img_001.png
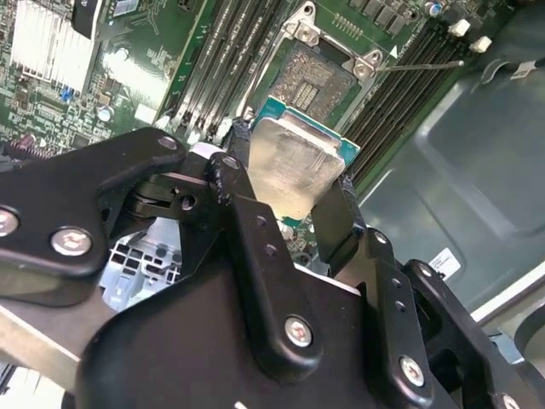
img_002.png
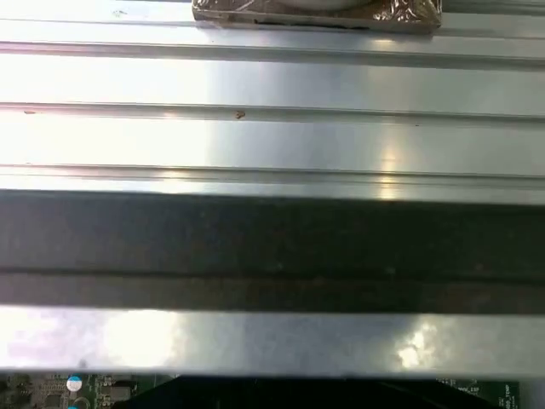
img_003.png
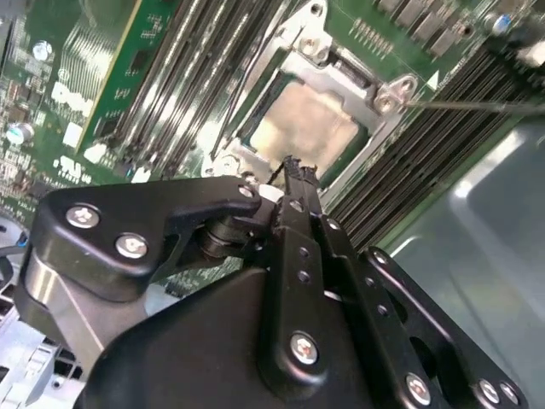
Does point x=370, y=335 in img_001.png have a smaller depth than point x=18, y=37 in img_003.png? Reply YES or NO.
YES
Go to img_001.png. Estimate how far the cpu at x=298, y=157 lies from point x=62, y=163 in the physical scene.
around 3.5 inches
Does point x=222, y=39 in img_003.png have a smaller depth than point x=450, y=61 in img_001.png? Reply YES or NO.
YES
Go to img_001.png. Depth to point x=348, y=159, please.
around 5.7 inches
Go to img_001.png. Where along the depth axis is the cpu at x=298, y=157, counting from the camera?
around 5.5 inches
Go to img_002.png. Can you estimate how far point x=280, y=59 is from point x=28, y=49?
around 6.3 inches
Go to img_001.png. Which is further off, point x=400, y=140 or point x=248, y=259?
point x=400, y=140
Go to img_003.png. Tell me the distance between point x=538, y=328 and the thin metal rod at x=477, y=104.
around 4.1 inches
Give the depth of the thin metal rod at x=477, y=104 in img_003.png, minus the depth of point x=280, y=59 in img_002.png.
-2.1 inches
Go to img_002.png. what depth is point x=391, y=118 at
around 8.7 inches
